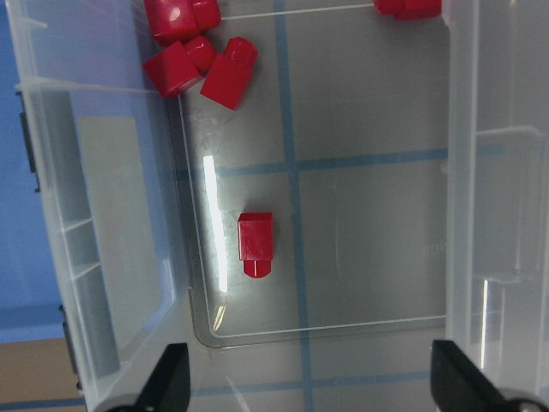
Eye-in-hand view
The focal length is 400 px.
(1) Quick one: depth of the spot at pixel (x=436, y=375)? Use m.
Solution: 0.136
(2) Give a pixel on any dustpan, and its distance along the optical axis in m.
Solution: dustpan not visible
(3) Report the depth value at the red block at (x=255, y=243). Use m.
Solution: 0.379
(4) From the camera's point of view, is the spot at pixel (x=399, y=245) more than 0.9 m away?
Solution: no
